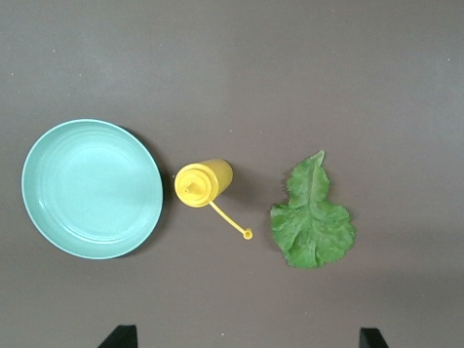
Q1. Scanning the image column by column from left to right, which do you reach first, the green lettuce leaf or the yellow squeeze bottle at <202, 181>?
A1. the yellow squeeze bottle

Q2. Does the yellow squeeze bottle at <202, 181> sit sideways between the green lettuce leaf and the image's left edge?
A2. yes

